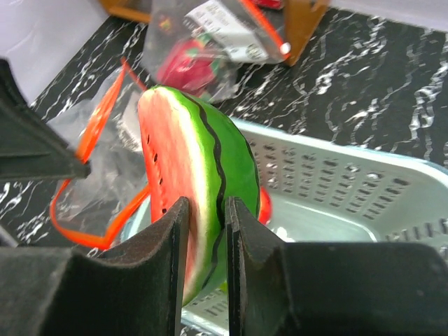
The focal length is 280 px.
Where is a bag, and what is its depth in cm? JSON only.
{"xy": [199, 40], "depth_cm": 43.9}
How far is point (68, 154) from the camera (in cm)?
23.9
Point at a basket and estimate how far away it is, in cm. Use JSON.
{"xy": [333, 192], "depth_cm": 33.5}
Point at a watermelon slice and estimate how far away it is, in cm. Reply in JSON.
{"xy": [199, 160], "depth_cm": 13.7}
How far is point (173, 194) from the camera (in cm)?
15.8
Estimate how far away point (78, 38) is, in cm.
66.9
